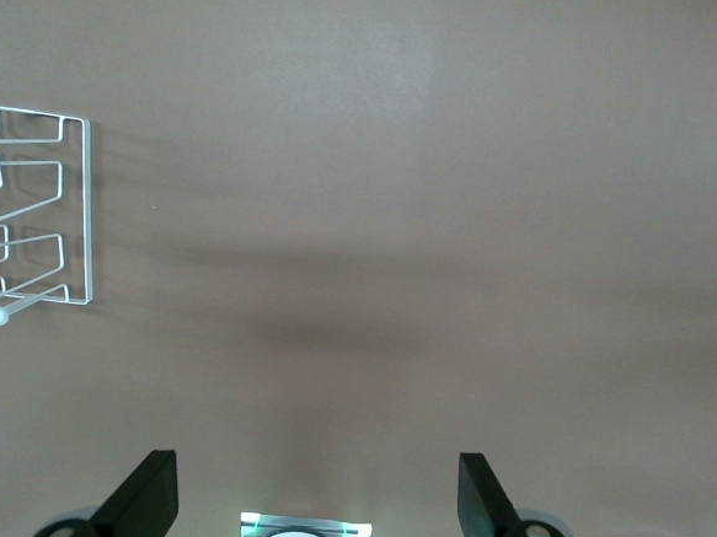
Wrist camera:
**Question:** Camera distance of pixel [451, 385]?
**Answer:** 25.4 inches

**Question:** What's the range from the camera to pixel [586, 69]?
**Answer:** 21.4 inches

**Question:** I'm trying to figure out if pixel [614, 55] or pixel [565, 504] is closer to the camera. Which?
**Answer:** Pixel [614, 55]

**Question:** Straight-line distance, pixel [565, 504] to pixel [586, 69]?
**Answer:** 23.6 inches

